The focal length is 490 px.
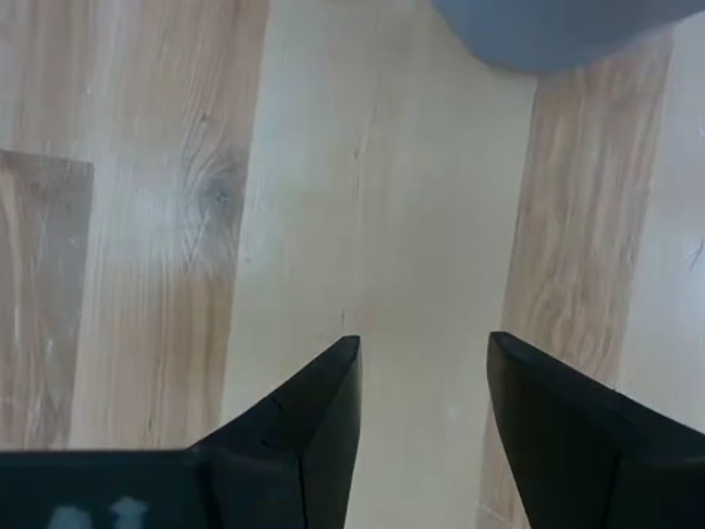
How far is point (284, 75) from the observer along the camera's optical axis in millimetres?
149

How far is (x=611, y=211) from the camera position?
0.529ft

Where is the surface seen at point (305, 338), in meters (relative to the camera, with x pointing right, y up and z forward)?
(-0.015, -0.023, 0.154)

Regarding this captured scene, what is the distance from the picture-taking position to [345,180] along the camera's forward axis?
0.501ft

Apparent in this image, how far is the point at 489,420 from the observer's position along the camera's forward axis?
0.530 feet

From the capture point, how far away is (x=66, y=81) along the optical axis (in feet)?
0.473

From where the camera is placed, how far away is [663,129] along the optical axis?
0.529 feet

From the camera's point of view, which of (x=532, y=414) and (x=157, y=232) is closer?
(x=532, y=414)

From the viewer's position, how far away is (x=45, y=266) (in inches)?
5.76

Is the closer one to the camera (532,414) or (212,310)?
(532,414)

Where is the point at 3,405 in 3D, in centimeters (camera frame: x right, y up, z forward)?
(-10.3, -4.2, 14.7)

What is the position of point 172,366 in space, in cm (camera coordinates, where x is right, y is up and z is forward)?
(-5.5, -3.2, 15.1)

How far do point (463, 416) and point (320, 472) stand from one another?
0.347 feet

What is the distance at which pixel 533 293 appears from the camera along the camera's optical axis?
16.0cm

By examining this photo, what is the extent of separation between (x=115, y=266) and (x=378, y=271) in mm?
79

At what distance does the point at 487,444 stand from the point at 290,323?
0.259 feet

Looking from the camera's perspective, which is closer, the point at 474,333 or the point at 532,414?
the point at 532,414

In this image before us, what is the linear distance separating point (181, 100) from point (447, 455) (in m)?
0.141

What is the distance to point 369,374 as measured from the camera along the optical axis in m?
0.157

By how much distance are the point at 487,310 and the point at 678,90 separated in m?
0.102

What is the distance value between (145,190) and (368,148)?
0.068m
